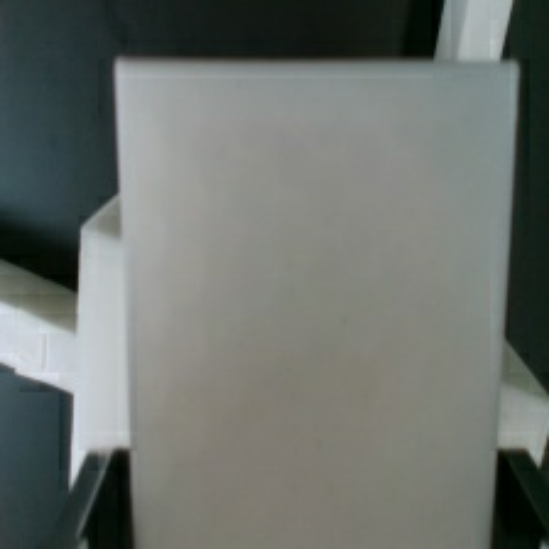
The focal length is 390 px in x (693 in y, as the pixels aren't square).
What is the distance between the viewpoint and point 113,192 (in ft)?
0.735

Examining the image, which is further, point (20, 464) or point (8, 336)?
point (20, 464)

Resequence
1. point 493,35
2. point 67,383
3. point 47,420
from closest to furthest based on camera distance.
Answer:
1. point 493,35
2. point 67,383
3. point 47,420

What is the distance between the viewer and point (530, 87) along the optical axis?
0.213 m

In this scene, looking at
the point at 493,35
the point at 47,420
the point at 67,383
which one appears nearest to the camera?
the point at 493,35

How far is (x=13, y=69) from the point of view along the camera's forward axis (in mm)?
214

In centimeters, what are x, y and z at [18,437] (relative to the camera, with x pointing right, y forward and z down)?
(-16.7, 24.8, 6.0)

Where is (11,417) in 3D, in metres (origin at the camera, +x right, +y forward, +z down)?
(-0.170, 0.246, 0.053)

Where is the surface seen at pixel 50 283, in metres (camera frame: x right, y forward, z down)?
(-0.133, 0.227, 0.004)

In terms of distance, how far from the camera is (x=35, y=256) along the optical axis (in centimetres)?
23.0

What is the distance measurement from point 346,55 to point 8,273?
0.202 metres

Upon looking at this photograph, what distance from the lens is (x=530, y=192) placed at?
223mm

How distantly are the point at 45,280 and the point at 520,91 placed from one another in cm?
27.8

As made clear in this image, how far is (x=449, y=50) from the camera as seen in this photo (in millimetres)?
195

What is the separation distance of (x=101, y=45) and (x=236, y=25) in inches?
2.91

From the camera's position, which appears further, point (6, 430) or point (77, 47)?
point (6, 430)

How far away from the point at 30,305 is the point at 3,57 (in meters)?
0.079

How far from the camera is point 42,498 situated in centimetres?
25.6

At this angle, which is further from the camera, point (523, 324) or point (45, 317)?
point (523, 324)

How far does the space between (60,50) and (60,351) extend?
92mm

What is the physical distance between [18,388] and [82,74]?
120 millimetres

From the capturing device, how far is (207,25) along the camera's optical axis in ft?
0.689

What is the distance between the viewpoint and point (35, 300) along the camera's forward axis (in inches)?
8.34
